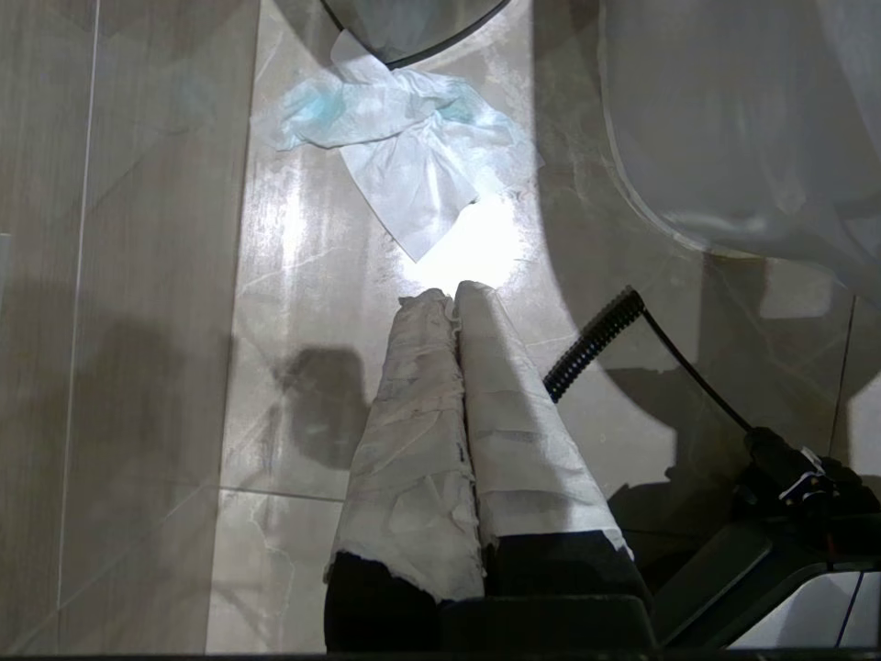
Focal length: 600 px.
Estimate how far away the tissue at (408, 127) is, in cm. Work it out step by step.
Real size ≈ 14.0 cm
Edge pixels: (360, 189), (450, 76)
Apparent size = √((450 − 360)² + (189 − 76)²) = 144 px
Distance from the camera = focal length × real size / apparent size = 600 × 14.0 / 144 = 58.3 cm
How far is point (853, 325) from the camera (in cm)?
60.1
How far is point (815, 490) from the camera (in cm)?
43.3
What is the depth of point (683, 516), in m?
0.613
